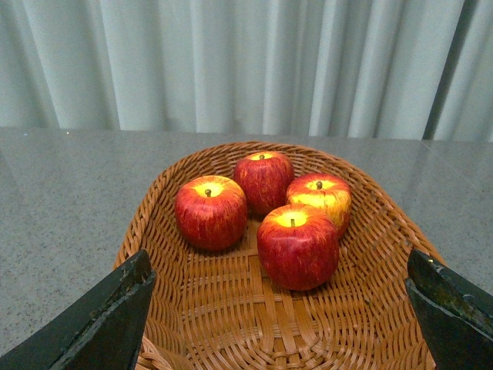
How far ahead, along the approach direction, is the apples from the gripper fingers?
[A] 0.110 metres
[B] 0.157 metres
A
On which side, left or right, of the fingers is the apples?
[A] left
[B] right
B
